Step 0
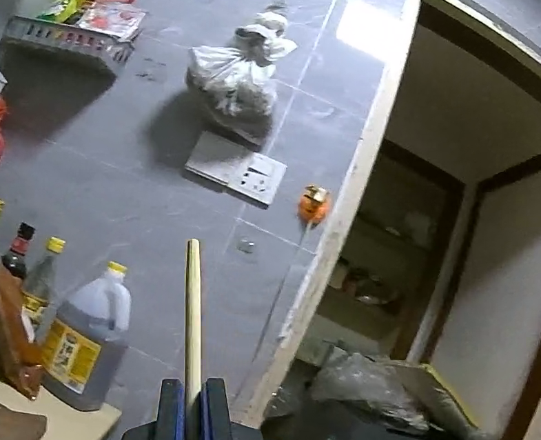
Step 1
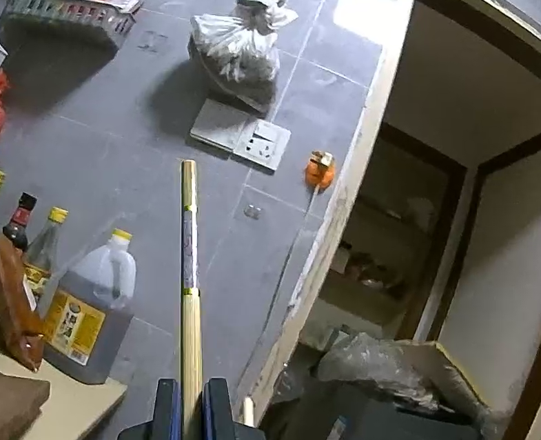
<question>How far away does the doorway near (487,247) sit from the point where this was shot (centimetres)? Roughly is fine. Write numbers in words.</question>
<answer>one hundred seventy-six centimetres</answer>
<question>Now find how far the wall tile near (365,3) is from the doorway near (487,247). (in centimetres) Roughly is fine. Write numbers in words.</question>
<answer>one hundred thirty centimetres</answer>
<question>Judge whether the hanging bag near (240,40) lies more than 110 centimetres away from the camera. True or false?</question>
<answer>false</answer>
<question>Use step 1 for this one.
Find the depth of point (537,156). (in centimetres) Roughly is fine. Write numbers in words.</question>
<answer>one hundred fifty-seven centimetres</answer>
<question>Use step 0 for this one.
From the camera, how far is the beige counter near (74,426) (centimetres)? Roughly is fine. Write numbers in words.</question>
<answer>fifty-three centimetres</answer>
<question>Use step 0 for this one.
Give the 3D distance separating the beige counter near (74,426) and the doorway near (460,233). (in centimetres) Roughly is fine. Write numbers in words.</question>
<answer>two hundred four centimetres</answer>
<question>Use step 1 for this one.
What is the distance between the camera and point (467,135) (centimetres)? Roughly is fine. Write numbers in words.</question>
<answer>two hundred nine centimetres</answer>
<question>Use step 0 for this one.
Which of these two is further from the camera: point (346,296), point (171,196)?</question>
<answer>point (346,296)</answer>
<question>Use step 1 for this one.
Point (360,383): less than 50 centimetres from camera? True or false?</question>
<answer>false</answer>
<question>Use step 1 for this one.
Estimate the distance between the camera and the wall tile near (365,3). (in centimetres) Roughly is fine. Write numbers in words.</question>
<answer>eighty-eight centimetres</answer>
